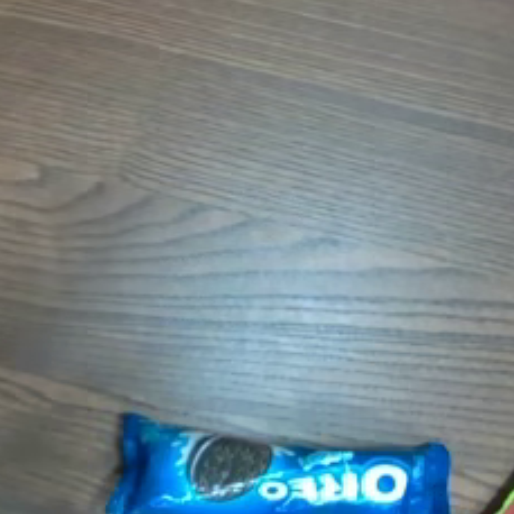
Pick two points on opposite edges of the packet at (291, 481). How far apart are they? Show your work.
Real size ≈ 18.4 cm
Edges: (124, 466), (448, 496)
Size in pixels = √((448 − 124)² + (496 − 466)²) = 325 px
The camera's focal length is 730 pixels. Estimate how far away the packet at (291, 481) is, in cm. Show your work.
Distance from the camera = focal length × real size ÷ size in pixels = 730 × 18.4 ÷ 325 = 41.3 cm
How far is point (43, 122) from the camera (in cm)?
44.2
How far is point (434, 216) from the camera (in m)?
0.452
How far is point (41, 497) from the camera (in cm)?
42.7
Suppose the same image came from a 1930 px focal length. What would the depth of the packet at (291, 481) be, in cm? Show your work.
Distance from the camera = focal length × real size ÷ size in pixels = 1930 × 18.4 ÷ 325 = 109.3 cm
